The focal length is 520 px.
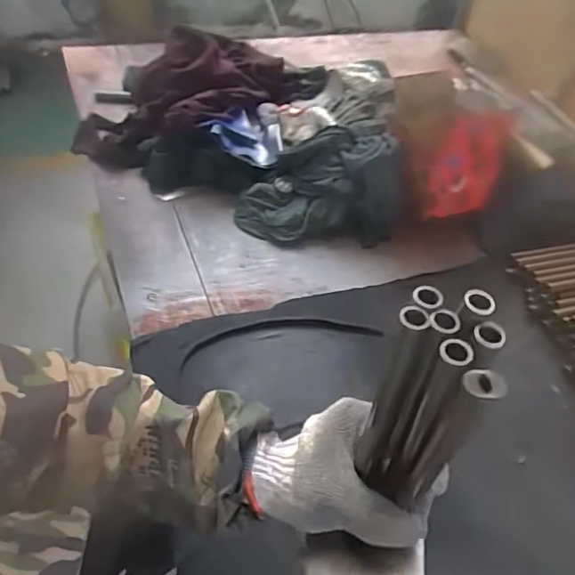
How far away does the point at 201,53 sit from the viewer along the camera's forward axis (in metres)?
0.844

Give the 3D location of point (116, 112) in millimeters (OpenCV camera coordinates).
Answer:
(-289, -295, 875)

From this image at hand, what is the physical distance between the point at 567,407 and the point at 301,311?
0.347 m

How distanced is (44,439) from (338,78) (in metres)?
0.789

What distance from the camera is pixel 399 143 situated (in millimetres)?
768

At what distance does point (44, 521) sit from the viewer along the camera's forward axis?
1.770 feet

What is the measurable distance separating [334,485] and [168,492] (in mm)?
136

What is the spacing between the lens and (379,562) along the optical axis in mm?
383

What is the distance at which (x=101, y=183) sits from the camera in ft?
2.585

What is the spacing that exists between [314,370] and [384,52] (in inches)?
35.04

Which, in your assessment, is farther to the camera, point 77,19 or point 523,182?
point 77,19

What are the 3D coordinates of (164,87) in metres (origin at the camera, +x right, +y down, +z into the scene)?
(-0.205, -0.333, 0.862)

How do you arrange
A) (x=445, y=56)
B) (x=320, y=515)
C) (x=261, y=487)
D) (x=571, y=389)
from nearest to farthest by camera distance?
(x=320, y=515)
(x=261, y=487)
(x=571, y=389)
(x=445, y=56)

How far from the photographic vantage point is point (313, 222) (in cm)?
76.0

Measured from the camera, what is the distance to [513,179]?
79.7 centimetres

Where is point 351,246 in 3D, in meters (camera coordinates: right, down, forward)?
(0.094, -0.061, 0.767)

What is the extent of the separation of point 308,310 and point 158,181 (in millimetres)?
328

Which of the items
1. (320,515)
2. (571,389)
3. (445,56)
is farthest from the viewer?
(445,56)

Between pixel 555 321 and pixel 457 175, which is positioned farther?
pixel 457 175

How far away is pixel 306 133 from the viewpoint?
2.735 feet

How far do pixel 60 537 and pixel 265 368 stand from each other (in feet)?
0.917

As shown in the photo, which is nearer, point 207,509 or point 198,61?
point 207,509

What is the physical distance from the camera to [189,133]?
2.531 feet
